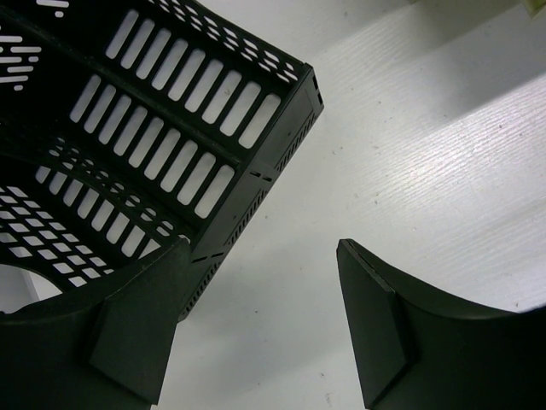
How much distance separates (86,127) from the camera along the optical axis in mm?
367

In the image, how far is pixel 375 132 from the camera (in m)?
0.30

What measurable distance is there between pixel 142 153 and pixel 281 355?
0.25 metres

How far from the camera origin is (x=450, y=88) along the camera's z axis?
11.11 inches

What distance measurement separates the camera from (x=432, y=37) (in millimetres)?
287

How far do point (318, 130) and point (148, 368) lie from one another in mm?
252

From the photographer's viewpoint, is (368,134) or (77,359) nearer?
(77,359)

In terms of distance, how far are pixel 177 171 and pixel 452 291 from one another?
0.28 m

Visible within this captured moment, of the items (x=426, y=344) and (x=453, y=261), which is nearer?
(x=426, y=344)

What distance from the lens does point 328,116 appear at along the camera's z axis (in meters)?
0.31

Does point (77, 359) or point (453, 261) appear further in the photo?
point (453, 261)

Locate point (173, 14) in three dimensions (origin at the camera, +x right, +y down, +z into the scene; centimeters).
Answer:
(-9.9, -18.9, 32.0)

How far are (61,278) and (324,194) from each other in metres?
0.24

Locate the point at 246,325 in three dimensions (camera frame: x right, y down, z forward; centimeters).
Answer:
(-2.7, 11.1, 31.9)

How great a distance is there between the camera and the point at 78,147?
0.37 meters

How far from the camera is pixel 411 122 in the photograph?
0.949ft

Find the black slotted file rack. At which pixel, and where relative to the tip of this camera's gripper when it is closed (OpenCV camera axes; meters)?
(162, 128), offset (-0.110, -0.100, 0.193)

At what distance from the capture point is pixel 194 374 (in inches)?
13.01
